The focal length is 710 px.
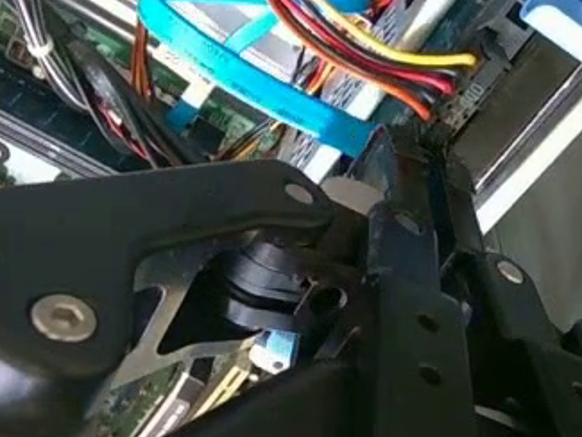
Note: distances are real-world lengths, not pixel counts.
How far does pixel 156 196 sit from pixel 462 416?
0.159 feet

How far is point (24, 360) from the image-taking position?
6.7 cm

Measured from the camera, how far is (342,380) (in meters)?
0.08

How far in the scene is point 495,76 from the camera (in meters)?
0.14

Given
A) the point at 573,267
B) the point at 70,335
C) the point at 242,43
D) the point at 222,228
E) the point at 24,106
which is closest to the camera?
the point at 70,335

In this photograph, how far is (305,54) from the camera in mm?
263

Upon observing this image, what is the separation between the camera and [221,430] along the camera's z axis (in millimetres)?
71

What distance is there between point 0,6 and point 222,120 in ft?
0.33

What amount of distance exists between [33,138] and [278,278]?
22.6cm

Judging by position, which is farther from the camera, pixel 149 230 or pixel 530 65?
pixel 530 65

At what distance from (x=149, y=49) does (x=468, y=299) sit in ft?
0.62

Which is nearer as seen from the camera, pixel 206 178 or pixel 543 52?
pixel 206 178

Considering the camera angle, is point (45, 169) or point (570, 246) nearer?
point (570, 246)

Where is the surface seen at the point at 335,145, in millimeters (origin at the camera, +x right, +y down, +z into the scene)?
(10, -17, 164)

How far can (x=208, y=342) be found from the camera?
0.351 ft

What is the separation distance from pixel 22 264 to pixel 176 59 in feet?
0.62

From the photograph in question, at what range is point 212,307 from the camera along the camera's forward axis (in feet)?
0.36

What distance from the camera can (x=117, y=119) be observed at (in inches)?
10.27

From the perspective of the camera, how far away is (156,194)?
0.10m

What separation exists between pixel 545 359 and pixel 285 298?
0.129ft

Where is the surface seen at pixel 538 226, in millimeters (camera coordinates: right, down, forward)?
(95, 3, 266)

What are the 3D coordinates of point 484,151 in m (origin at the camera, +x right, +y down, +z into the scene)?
(0.044, -0.015, 0.159)

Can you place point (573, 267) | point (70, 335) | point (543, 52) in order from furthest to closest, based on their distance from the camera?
point (573, 267), point (543, 52), point (70, 335)
